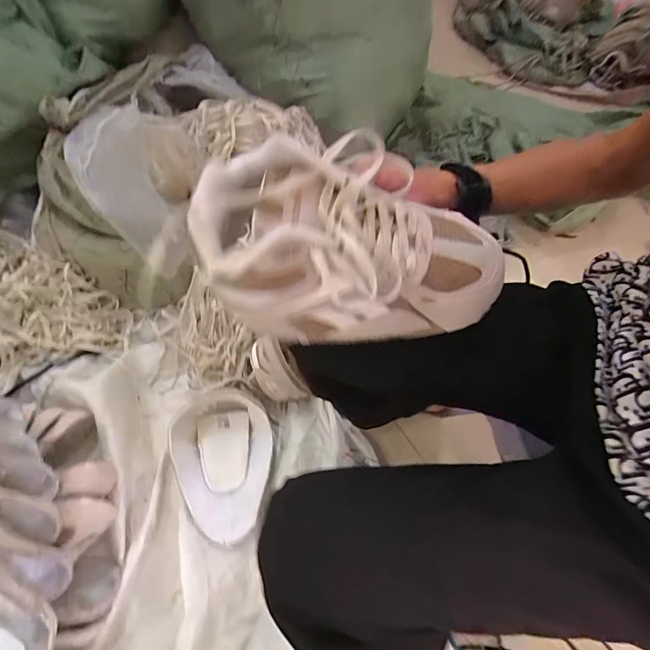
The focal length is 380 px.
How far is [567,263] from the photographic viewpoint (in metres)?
0.95

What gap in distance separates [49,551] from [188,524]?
0.18 metres

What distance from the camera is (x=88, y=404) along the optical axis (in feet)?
2.15

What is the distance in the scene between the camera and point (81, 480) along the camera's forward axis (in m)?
0.55

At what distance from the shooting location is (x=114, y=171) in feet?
2.12

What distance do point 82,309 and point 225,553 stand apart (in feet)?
1.74

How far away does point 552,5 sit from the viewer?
1.31 m

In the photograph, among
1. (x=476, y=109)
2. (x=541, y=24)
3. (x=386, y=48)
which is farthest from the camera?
(x=541, y=24)

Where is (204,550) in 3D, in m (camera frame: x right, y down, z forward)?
(-0.186, 0.348, 0.580)

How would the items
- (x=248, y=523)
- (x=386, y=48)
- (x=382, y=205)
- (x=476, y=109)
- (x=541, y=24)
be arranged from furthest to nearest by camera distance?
(x=541, y=24) → (x=476, y=109) → (x=386, y=48) → (x=248, y=523) → (x=382, y=205)

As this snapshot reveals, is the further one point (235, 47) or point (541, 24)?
point (541, 24)

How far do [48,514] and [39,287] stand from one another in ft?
1.35

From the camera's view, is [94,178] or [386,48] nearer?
[94,178]

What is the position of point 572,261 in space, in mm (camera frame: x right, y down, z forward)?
(622, -159, 945)

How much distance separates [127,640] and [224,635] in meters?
0.14

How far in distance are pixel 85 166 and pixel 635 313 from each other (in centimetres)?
82.2

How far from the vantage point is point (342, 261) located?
0.823 ft

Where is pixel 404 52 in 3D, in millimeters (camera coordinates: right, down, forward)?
(231, -785, 1086)

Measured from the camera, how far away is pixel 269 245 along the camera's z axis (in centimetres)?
23.5

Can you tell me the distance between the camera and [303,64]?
2.738 ft

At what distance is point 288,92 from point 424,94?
20.33 inches

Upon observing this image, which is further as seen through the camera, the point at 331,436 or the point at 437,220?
the point at 331,436

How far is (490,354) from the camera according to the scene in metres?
0.40
